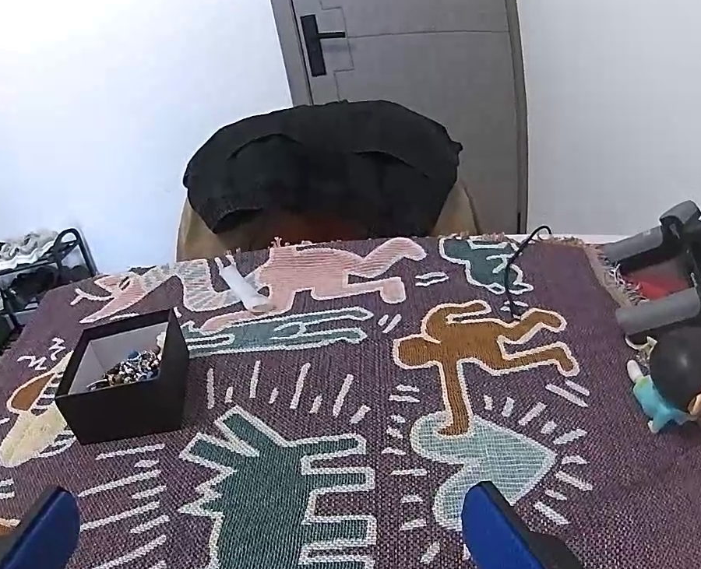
**Question:** As seen in the photo, which lies farther from the camera: the surface at (x=310, y=26) or the surface at (x=456, y=278)?
**Answer:** the surface at (x=310, y=26)

**Question:** Tell me the distance from the viewpoint to the surface at (x=597, y=164). A rough figure will do.
**Answer:** about 4 ft

**Question:** Need depth of the surface at (x=79, y=115) from the camera. A rough figure will do.
**Answer:** about 5 ft

**Question:** Give the depth of the surface at (x=132, y=509) relative to the camera. A rough figure will do.
**Answer:** about 1 ft

